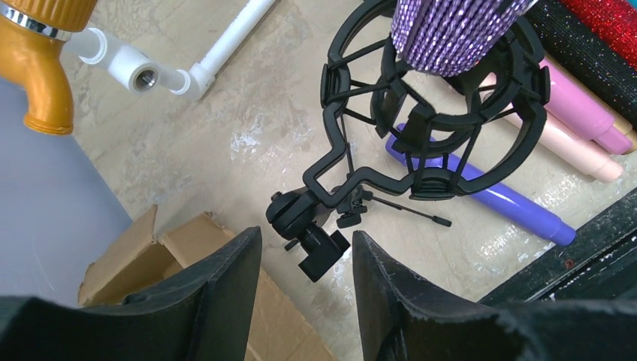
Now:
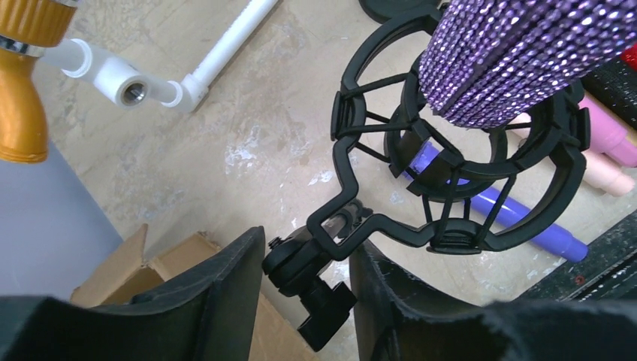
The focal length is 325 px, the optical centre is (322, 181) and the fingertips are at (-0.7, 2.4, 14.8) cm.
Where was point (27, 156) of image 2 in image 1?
[56, 128]
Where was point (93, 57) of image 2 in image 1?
[108, 45]
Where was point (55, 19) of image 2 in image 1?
[82, 5]
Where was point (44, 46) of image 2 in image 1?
[71, 31]
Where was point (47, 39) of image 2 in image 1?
[74, 24]
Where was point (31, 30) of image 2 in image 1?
[61, 15]
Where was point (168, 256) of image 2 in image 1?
[176, 233]
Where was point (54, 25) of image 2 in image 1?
[81, 11]
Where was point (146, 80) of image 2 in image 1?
[156, 68]
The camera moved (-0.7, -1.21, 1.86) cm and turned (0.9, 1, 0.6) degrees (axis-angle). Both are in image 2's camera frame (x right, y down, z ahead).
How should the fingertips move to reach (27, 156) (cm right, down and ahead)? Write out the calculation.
In image 1: (56, 128)
Lens distortion: small
With the camera's turn undone = (56, 128) rotated by (-0.9, -1, -0.6) degrees = (47, 135)
Disparity in y = 135 − 156 = -21 px
Pixels from centre = 135 − 181 = -46 px
Depth = (focal length × move down − pixels from centre × move ahead) / disparity = (325 × (-1.21) − (-46) × 1.86) / (-21) = (-393.25 − (-85.56)) / (-21) = -307.69 / (-21) = 14.7 cm
Right of the camera ≈ -13.5 cm
Down from the camera ≈ -1.2 cm
From the fingertips = (right, down, depth) − fingertips = (-13.5, -1.2, 14.7) − (-0.7, 2.4, 14.8) = (-12.8, -3.6, -0.1) cm
Between the fingers? no
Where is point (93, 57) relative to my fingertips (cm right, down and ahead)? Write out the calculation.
In image 1: (108, 45)
Lens distortion: small
With the camera's turn undone = (108, 45) rotated by (-0.9, -1, -0.6) degrees = (100, 52)
Disparity in x = 100 − 93 = 7 px, too small to triangulate
Depth by eye ≈ 28.1 cm
Right of the camera ≈ -20.1 cm
Down from the camera ≈ -10.9 cm
From the fingertips = (right, down, depth) − fingertips = (-20.1, -10.9, 28.1) − (-0.7, 2.4, 14.8) = (-19.4, -13.3, 13.3) cm
Between the fingers? no
